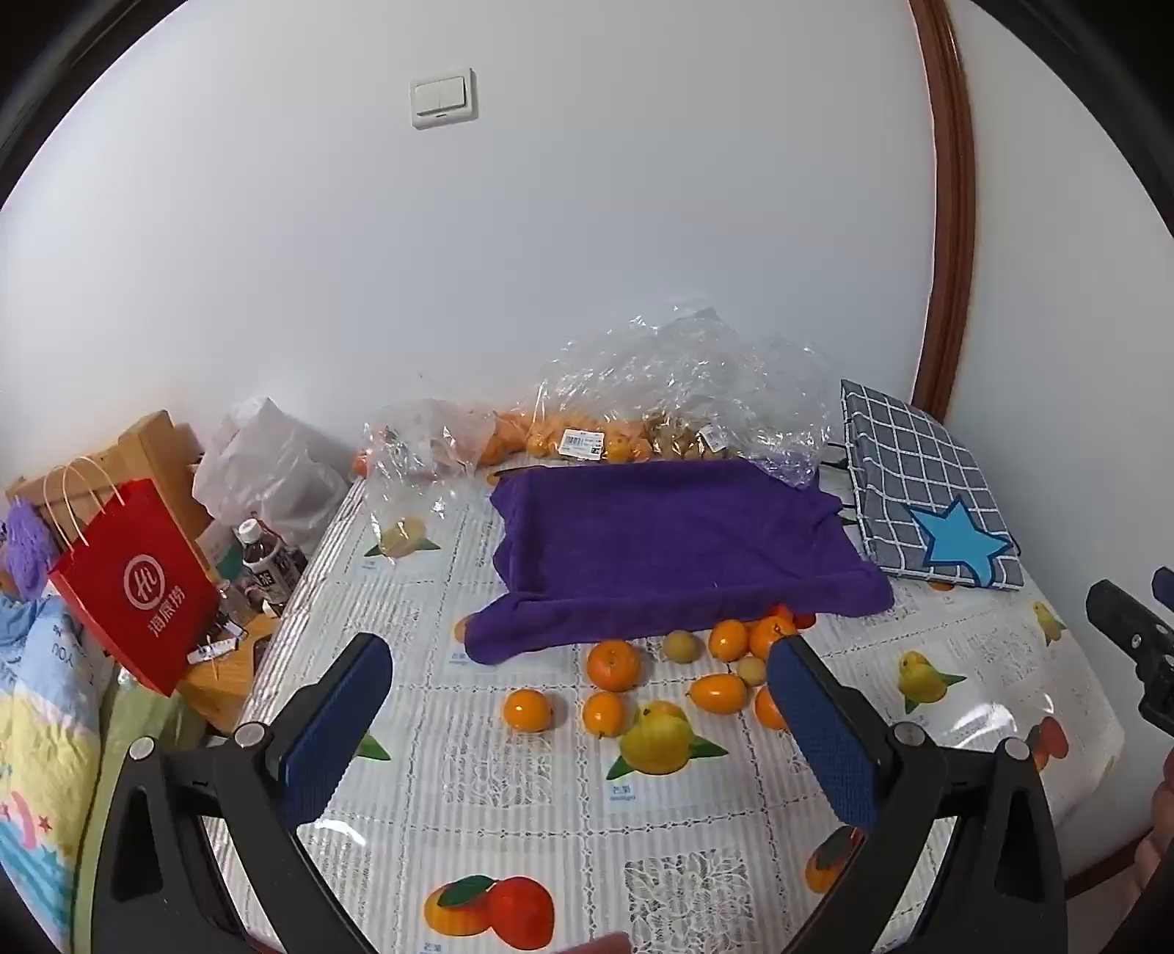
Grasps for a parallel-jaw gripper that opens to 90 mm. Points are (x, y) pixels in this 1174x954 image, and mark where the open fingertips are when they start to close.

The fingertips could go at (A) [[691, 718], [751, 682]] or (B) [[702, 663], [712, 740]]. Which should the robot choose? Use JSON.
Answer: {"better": "B", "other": "blocked"}

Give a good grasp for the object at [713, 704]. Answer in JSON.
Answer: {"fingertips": [[712, 728], [717, 672]]}

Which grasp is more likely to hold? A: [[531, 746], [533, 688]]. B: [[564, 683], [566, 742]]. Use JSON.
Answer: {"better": "A", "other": "slips"}

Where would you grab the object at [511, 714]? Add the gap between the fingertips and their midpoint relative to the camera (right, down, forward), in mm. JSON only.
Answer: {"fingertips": [[494, 745], [562, 688]], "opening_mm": 69, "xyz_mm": [-37, 152, 306]}

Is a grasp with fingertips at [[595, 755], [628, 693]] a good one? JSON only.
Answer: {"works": false, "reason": "blocked"}

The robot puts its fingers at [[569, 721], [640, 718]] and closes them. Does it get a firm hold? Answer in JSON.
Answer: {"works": true}

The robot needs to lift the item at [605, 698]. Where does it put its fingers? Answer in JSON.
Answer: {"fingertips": [[569, 721], [640, 719]]}

